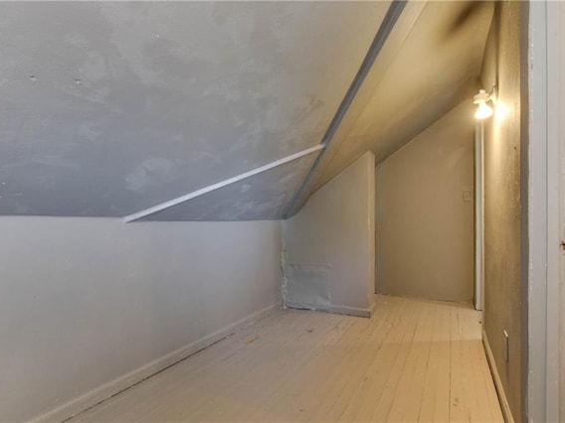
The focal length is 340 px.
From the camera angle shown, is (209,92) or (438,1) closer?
(209,92)

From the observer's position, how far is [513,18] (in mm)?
1428

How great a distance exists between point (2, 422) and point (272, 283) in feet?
7.45

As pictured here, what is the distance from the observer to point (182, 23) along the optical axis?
1.04m

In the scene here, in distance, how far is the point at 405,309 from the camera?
3.43 metres

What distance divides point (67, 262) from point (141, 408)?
0.79 metres

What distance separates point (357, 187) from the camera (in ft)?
10.5

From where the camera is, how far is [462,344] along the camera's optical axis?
2.50m

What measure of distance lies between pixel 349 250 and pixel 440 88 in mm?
1602

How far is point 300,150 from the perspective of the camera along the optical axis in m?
2.32

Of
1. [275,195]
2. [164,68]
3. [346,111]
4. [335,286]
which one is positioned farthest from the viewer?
[335,286]

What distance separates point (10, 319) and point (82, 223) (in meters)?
0.48

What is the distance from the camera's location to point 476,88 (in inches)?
128

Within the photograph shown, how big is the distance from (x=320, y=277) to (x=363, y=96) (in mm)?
1878

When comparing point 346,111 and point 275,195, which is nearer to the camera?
point 346,111

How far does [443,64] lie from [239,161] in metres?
1.63

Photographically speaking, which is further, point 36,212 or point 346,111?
point 346,111

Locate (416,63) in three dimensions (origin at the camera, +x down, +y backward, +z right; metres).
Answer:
(-0.93, -2.14, 0.83)

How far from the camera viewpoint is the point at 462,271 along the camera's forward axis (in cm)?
366

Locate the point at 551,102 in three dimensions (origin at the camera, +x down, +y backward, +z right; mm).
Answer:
(-346, -1099, 854)

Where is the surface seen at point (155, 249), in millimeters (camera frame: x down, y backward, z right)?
(230, -2046, -761)

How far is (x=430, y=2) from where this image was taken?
1.68 meters

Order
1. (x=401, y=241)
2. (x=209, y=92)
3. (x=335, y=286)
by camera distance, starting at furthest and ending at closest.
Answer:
(x=401, y=241), (x=335, y=286), (x=209, y=92)
